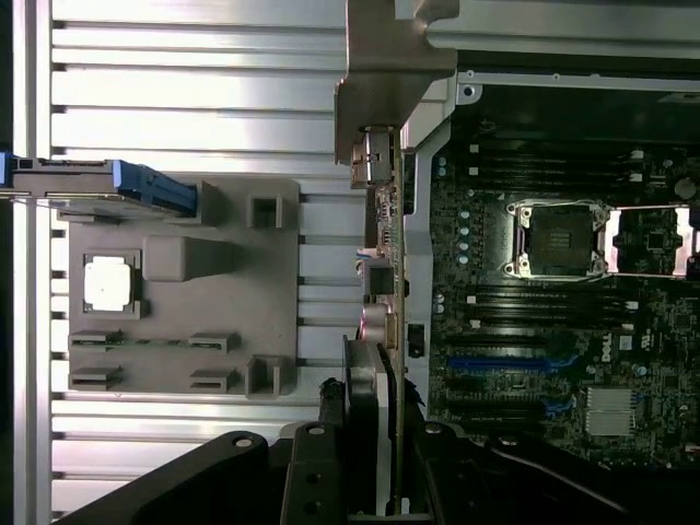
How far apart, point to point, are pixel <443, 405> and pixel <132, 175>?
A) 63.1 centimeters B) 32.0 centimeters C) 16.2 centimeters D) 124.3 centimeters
B) 32.0 centimeters
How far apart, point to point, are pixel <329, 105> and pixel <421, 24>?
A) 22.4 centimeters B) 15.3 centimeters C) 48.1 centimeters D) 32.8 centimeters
D) 32.8 centimeters
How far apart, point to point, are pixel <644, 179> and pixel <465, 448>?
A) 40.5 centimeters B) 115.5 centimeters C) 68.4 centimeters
A) 40.5 centimeters
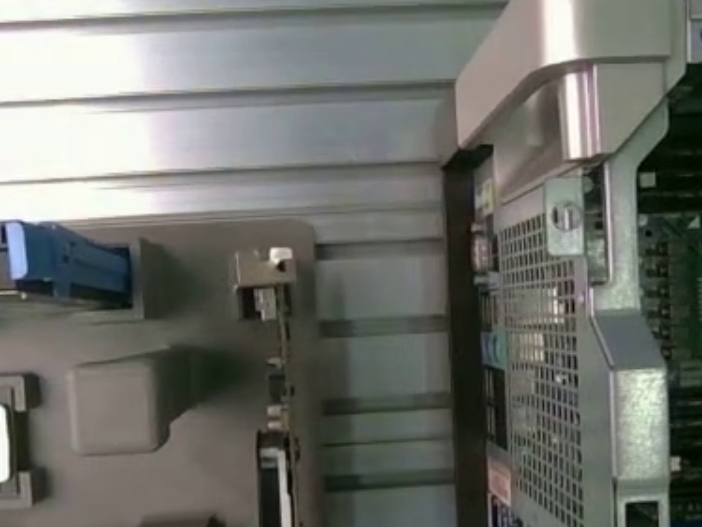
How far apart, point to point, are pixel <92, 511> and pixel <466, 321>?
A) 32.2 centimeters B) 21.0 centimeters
B) 21.0 centimeters
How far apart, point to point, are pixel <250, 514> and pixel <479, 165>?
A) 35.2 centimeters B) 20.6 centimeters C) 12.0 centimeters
B) 20.6 centimeters
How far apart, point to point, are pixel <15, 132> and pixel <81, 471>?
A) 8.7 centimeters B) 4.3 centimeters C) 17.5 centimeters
C) 17.5 centimeters
